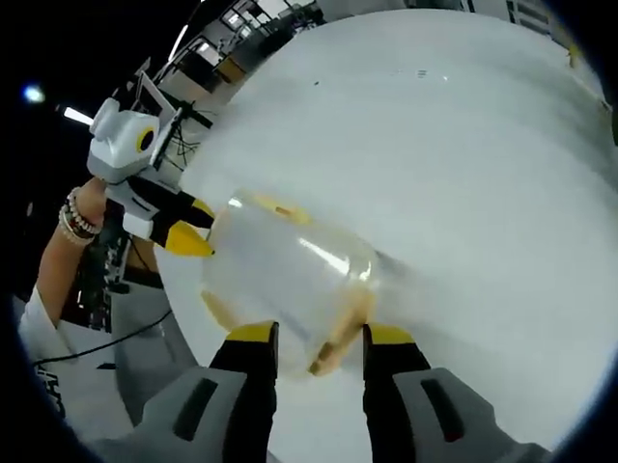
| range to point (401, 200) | 18.5 centimetres |
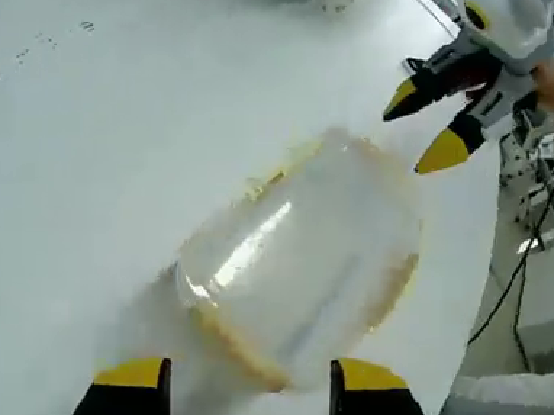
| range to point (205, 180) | 24.5 centimetres |
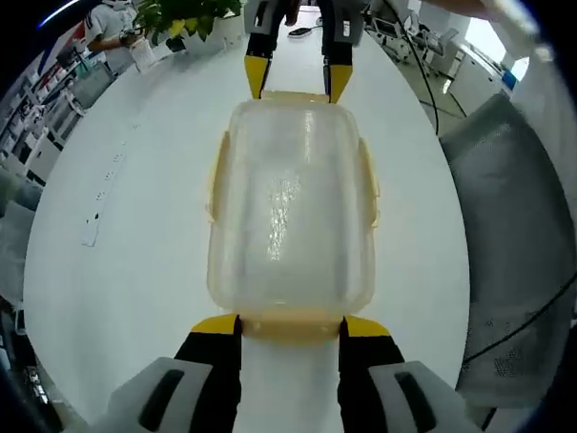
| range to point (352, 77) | 33.9 centimetres |
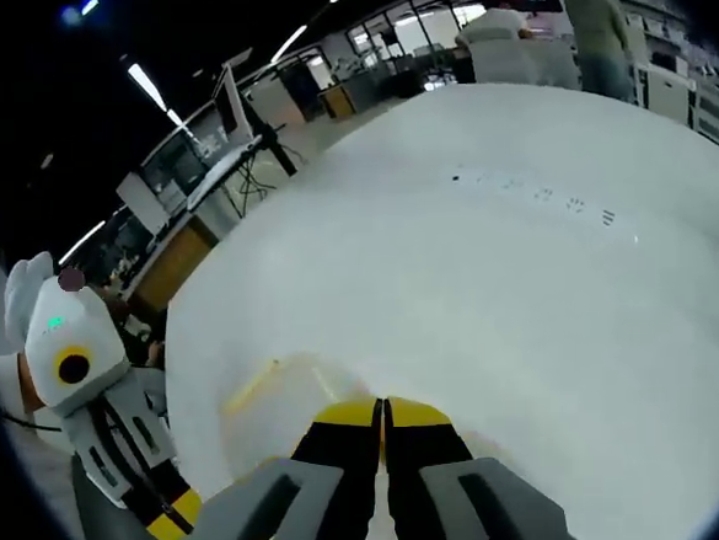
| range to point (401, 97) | 417.3 centimetres |
